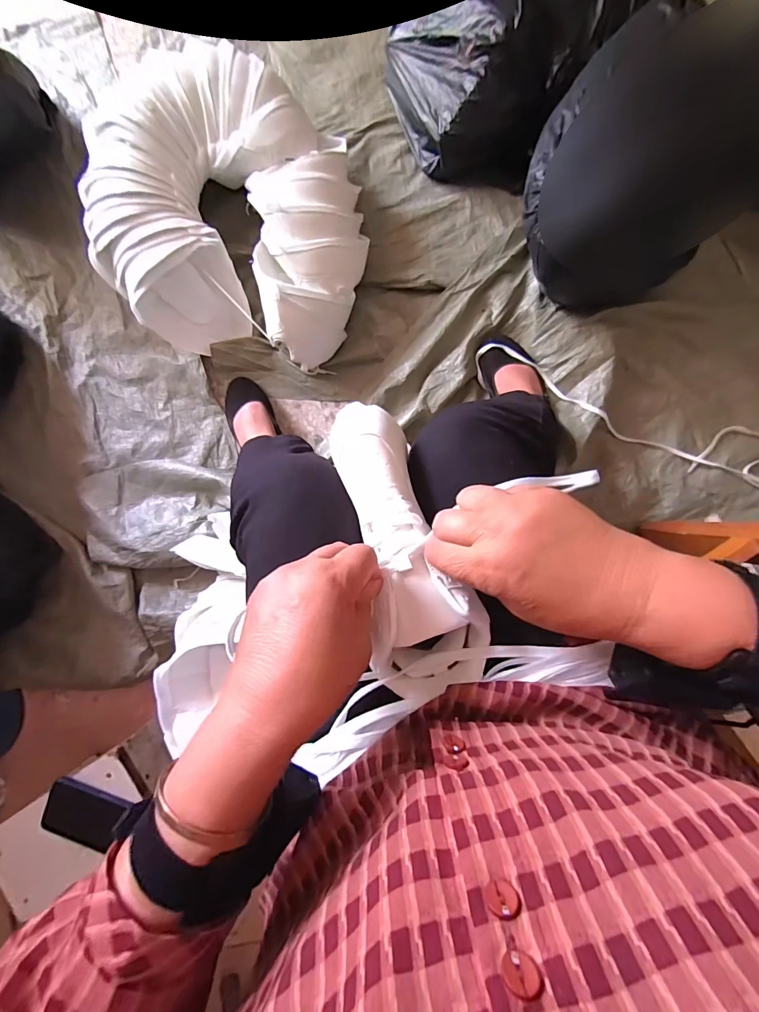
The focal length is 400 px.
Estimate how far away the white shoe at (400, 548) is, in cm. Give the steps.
Edge pixels: (355, 402), (411, 696)
Real span parallel to the image plane ~ 24.2 cm
Apparent span = sqrt((411 - 355)**2 + (696 - 402)**2) = 299 px
Distance from the camera = focal length * real span / apparent span = 400 * 24.2 / 299 = 32.4 cm
